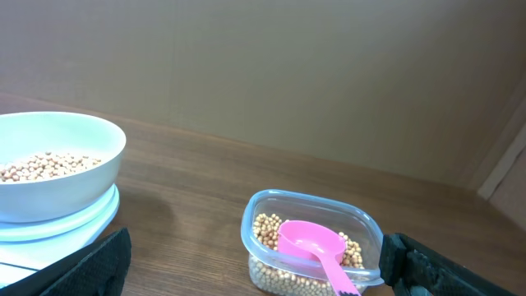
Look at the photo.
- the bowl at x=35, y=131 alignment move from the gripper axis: Left by 29.3 centimeters, down by 5.2 centimeters
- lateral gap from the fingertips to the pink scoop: Right by 5.6 centimeters
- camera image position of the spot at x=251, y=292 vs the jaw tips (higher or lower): Lower
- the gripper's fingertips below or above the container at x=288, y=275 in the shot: Above
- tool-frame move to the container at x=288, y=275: Right by 2.7 centimeters, down by 15.5 centimeters, forward by 11.6 centimeters
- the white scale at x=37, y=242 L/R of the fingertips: Left
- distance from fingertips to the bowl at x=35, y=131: 38.5 centimeters
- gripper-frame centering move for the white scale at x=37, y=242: Left by 22.2 centimeters, down by 12.4 centimeters
